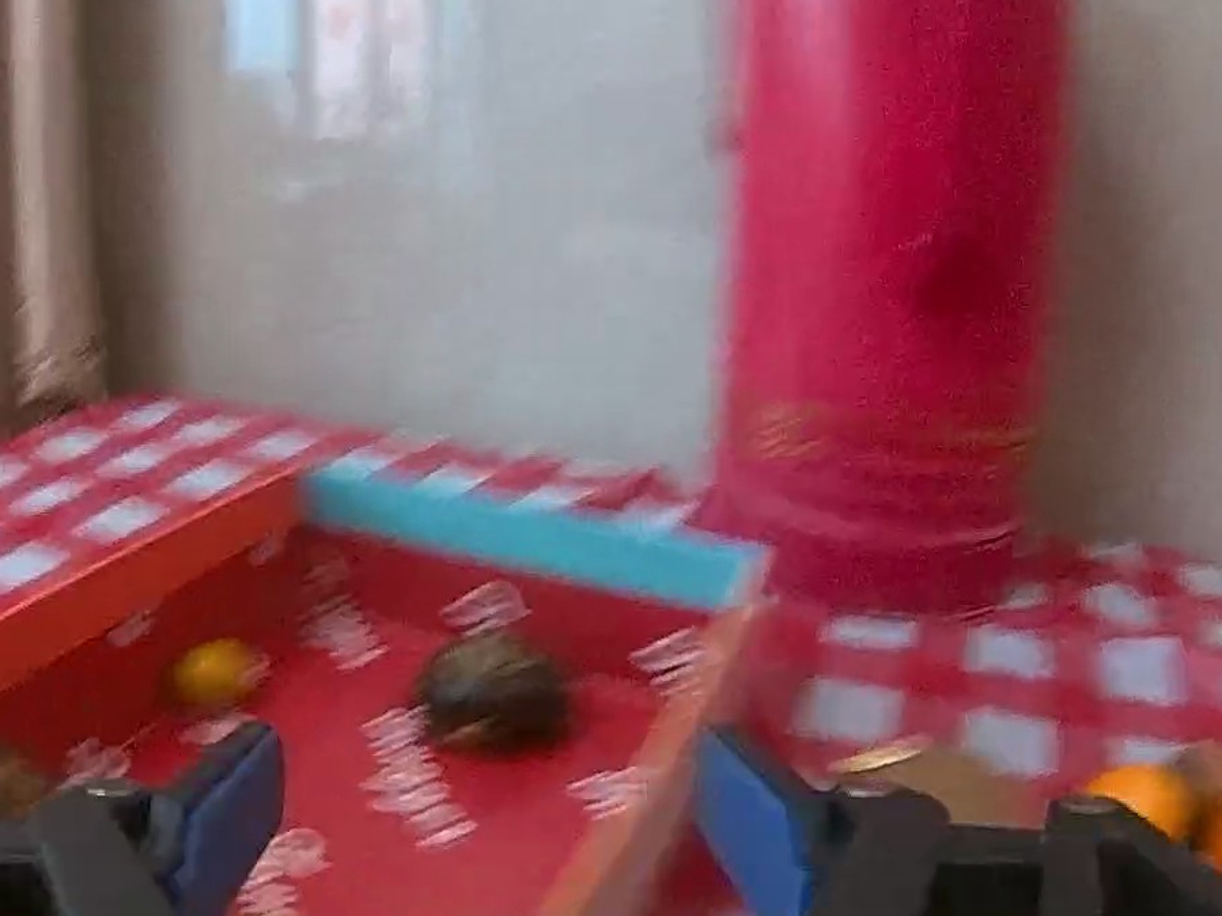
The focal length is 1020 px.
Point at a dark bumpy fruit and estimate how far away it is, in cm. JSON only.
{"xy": [492, 693], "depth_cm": 28.7}
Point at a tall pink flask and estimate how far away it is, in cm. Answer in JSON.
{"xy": [893, 195], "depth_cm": 32.6}
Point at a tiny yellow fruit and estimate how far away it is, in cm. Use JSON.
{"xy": [216, 673], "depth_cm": 30.4}
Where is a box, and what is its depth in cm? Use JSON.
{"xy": [519, 534], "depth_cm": 33.2}
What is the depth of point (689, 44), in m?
0.486
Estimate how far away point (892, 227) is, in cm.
33.0
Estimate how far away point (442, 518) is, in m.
0.343
